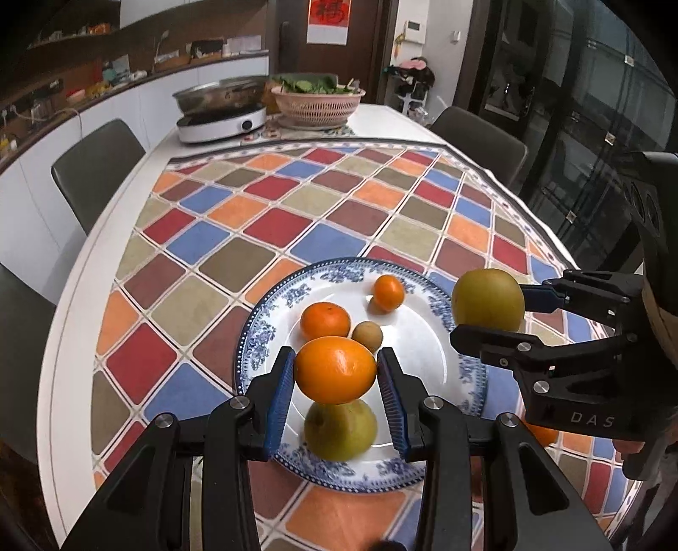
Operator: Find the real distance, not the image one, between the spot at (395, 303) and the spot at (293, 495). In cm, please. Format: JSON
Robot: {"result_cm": 18.3}
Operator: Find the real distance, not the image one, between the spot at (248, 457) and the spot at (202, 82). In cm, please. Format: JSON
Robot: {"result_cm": 188.4}
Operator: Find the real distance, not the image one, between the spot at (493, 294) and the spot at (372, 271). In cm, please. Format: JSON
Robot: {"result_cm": 15.1}
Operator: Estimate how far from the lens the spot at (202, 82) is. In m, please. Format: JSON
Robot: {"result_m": 1.093}
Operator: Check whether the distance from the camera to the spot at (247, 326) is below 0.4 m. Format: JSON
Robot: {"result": true}
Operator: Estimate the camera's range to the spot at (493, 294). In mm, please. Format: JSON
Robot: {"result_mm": 124}
